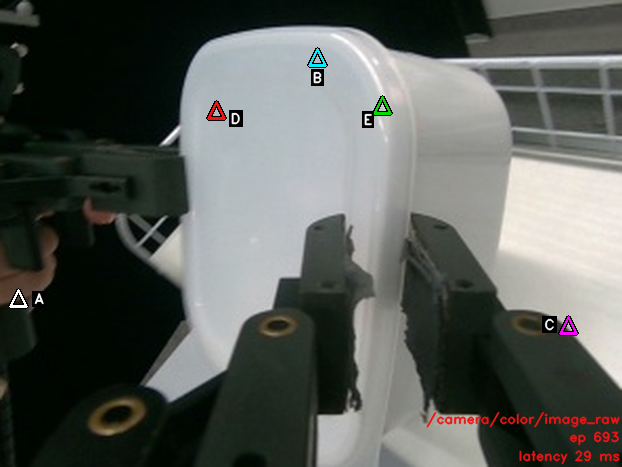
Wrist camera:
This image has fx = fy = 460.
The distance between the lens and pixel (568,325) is thirty-five centimetres.
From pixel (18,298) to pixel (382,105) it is twenty-one centimetres.
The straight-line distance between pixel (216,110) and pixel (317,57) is seven centimetres.
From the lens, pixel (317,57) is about twelve centimetres away.
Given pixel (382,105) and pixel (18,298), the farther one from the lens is pixel (18,298).
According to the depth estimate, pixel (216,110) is eighteen centimetres from the camera.
